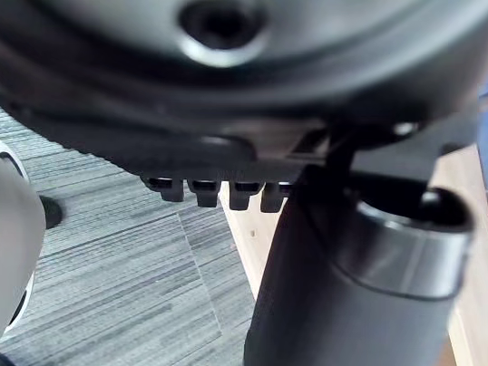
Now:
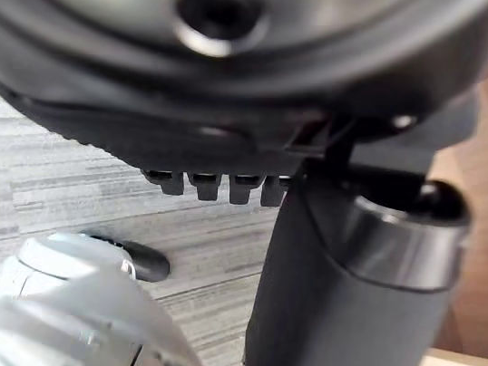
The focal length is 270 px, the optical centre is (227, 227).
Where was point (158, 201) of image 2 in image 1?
[36, 145]
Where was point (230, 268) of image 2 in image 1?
[137, 212]
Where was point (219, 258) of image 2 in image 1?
[123, 203]
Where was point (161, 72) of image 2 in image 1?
moved
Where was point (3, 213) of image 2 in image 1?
out of view
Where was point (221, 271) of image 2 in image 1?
[127, 216]
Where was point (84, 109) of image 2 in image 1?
on the gripper
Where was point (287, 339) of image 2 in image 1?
on the gripper
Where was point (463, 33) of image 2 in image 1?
on the gripper
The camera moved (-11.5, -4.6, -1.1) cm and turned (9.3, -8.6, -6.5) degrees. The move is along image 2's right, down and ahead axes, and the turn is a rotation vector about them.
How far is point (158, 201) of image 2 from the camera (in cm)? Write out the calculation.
Same point in image 1: (36, 145)
Lens distortion: small
Without the rotation = (36, 145) rotated by (-9.3, 8.6, 6.5) degrees = (104, 179)
Disparity in x = 104 - 158 = -54 px
Pixels from centre = 104 - 227 = -123 px
Depth = (focal length * move right - pixels from centre * move ahead) / disparity = (270 * (-11.5) - (-123) * (-1.1)) / (-54) = (-3105 - 135.3) / (-54) = -3240.3 / (-54) = 60.0 cm
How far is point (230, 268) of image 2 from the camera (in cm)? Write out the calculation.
Same point in image 1: (137, 212)
Lens distortion: small
Without the rotation = (137, 212) rotated by (-9.3, 8.6, 6.5) degrees = (180, 248)
Disparity in x = 180 - 230 = -50 px
Pixels from centre = 180 - 227 = -47 px
Depth = (focal length * move right - pixels from centre * move ahead) / disparity = (270 * (-11.5) - (-47) * (-1.1)) / (-50) = (-3105 - 51.7) / (-50) = -3156.7 / (-50) = 63.1 cm
